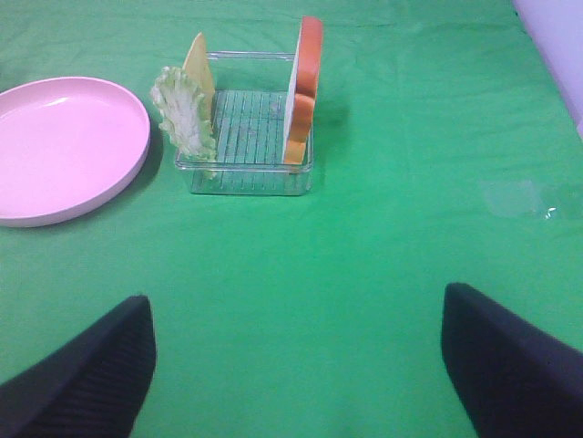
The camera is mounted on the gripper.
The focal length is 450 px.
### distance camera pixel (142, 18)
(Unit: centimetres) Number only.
69.3

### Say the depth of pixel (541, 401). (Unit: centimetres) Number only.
7.9

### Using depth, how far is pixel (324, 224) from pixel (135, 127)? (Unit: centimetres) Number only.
24.1

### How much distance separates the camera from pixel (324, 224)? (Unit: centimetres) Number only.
43.9

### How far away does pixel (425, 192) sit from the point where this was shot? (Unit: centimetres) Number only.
46.7

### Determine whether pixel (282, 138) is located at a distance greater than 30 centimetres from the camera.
Yes.

